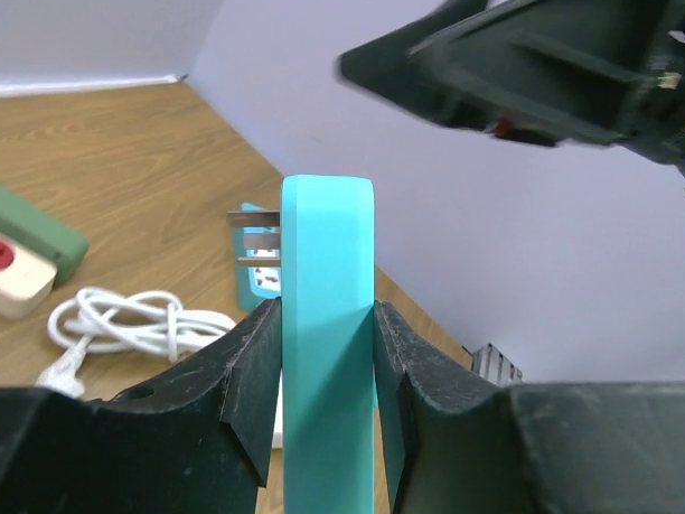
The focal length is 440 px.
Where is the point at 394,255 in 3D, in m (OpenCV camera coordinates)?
(0.095, -0.002, 0.802)

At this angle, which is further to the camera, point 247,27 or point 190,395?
point 247,27

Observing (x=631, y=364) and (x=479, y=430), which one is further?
(x=631, y=364)

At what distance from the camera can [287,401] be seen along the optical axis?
0.139 m

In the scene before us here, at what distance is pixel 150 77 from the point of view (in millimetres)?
713

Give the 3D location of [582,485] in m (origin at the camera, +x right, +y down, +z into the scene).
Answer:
(0.016, 0.015, 0.029)

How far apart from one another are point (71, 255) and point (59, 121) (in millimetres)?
248

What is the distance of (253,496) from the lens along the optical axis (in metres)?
0.099

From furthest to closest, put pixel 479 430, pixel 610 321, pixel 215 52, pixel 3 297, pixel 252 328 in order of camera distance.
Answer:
pixel 215 52 → pixel 610 321 → pixel 3 297 → pixel 252 328 → pixel 479 430

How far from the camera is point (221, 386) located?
7.9cm

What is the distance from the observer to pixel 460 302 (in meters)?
0.798

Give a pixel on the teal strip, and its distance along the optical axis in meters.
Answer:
(328, 321), 0.139 meters

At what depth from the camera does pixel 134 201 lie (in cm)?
52.3

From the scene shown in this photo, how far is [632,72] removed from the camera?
6.24 inches

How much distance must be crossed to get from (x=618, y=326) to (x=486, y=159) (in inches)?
14.09

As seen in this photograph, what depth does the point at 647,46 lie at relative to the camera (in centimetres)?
15.8

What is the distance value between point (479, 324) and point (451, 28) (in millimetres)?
721
